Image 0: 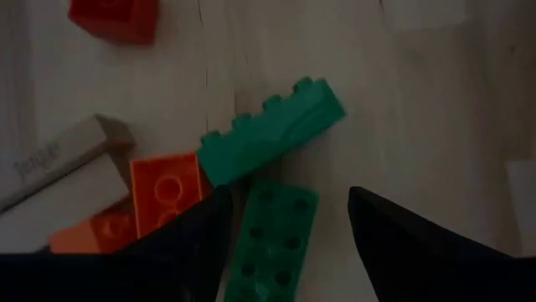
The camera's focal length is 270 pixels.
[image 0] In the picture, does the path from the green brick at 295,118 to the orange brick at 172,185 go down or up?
down
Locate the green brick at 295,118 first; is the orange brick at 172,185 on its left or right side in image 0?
left
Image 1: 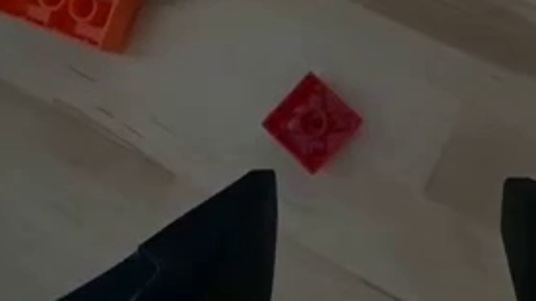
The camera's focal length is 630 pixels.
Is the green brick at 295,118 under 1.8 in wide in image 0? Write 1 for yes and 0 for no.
1
